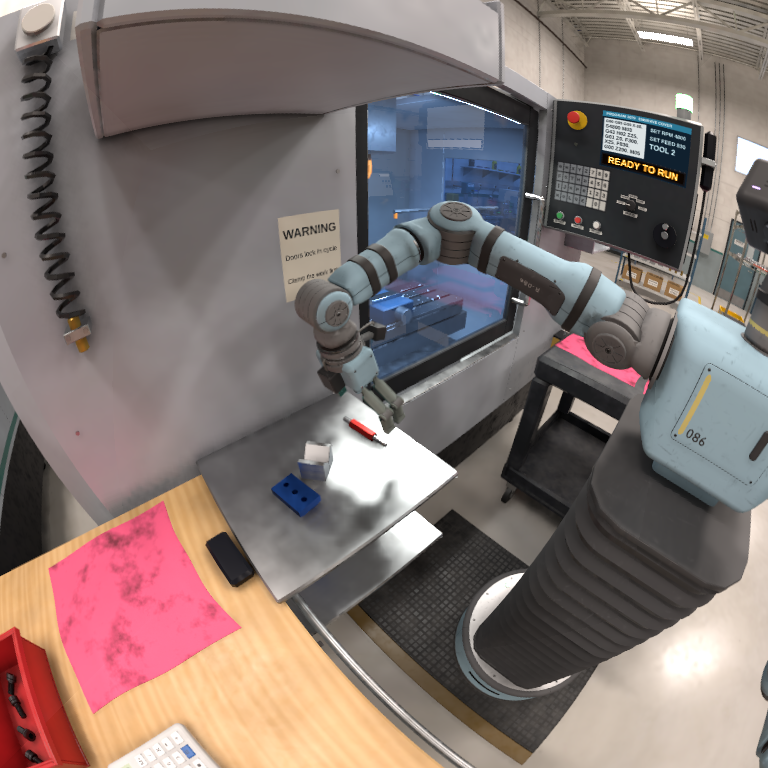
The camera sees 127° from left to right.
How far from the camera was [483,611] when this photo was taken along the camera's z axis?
0.968 m

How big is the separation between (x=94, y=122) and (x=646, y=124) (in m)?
1.290

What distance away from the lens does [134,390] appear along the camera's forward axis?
446 millimetres

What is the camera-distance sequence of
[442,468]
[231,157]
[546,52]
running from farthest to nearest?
[546,52] → [442,468] → [231,157]

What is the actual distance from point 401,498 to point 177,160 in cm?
60.5

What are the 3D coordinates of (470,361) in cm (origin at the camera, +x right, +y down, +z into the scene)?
(29.4, -7.6, 114.7)

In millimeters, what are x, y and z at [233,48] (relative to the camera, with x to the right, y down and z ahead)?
(-105, -235, 143)

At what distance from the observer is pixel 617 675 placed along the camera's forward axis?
2.673ft

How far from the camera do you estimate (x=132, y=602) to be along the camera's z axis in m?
0.340

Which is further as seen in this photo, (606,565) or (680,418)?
(606,565)

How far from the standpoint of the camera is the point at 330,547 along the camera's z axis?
1.481 feet

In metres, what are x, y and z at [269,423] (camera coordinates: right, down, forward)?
(-0.231, 0.080, 0.669)

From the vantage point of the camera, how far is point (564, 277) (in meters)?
0.409

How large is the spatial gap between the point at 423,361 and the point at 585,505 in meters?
0.646

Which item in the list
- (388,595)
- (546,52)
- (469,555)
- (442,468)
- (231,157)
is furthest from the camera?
(546,52)

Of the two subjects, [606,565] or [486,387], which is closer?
[606,565]

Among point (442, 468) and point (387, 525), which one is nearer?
point (387, 525)

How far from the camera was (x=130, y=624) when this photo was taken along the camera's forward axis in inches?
12.24

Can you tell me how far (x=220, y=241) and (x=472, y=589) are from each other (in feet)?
4.876

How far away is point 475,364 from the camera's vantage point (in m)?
1.158

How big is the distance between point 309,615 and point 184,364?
437mm

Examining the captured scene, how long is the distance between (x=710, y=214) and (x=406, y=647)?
10.556 metres

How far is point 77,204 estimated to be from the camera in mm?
275
